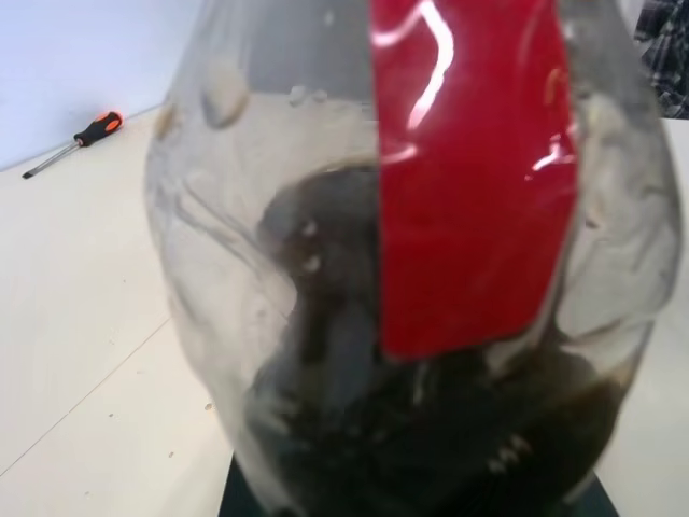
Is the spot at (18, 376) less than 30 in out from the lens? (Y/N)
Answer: Y
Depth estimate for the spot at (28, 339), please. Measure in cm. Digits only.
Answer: 29.3
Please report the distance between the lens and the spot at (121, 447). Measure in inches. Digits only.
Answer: 9.0
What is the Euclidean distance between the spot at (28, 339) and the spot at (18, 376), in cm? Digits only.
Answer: 3.3
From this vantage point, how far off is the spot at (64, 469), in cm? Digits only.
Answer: 22.1
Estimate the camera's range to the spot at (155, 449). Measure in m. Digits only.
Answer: 0.228
